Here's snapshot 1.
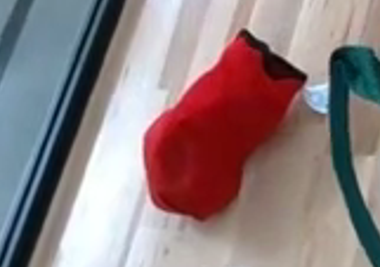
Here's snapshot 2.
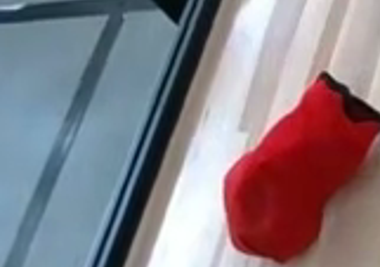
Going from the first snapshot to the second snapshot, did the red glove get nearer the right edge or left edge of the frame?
right edge
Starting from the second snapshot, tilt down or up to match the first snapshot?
down
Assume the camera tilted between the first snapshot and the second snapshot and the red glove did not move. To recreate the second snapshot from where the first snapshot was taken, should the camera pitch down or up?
up
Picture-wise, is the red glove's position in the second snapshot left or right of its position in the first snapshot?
right
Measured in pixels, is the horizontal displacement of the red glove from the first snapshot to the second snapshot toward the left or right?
right
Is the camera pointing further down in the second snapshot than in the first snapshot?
no
